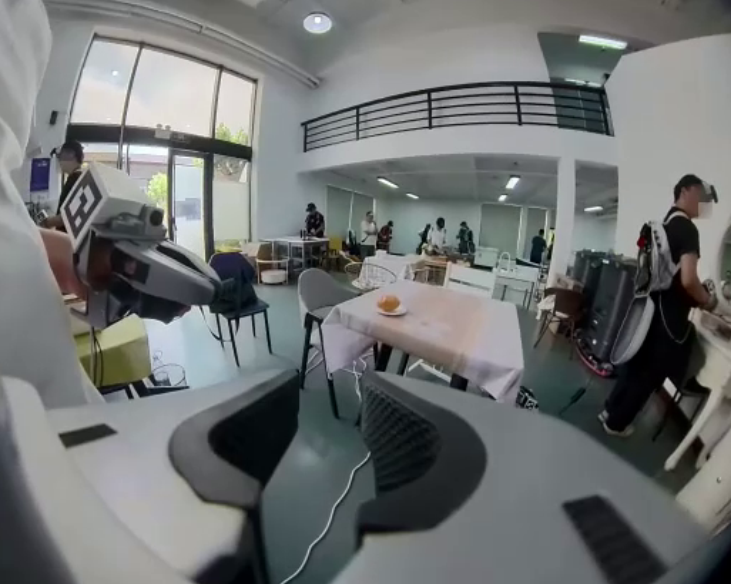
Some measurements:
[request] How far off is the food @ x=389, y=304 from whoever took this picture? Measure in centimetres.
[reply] 87.8cm
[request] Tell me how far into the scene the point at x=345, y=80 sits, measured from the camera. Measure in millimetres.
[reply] 3605mm
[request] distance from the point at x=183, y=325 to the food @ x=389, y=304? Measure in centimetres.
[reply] 235.2cm
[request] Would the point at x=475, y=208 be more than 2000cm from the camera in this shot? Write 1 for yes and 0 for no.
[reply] 0
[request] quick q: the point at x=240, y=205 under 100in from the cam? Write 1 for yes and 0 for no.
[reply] 0
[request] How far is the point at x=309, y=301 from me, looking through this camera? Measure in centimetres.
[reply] 130.2cm
